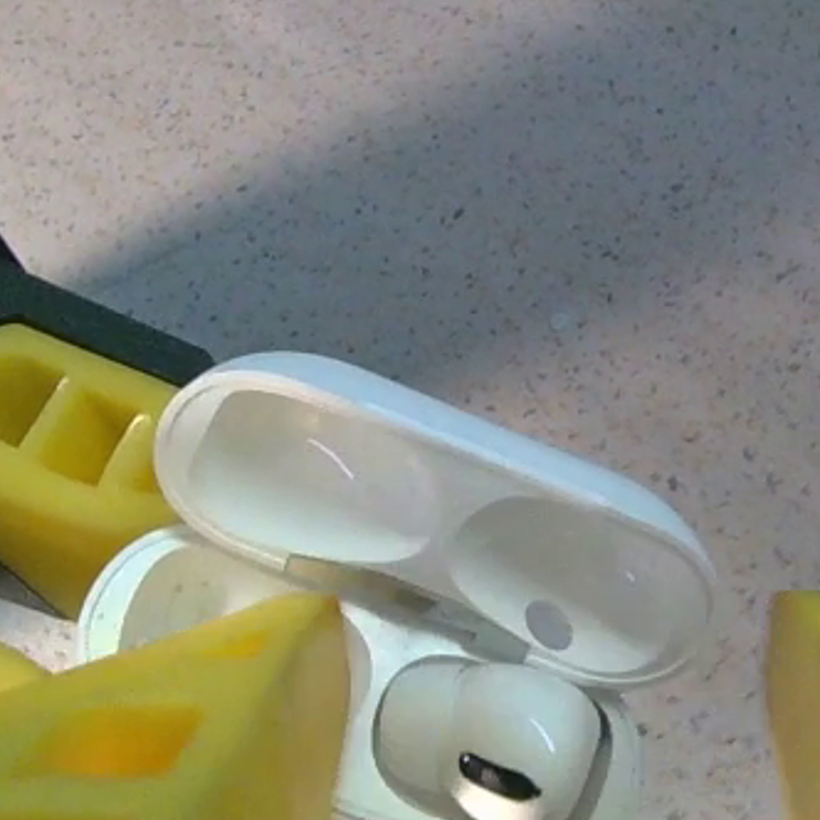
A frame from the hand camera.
From the camera's viewpoint, on which side of the earbud at pixel <502, 742> is the lid at pixel <295, 458> not located: left or right? -> right
If y increases upward from the bottom of the image, is the y of the lid at pixel <295, 458> minus the y of the earbud at pixel <502, 742> negative or positive? -> positive
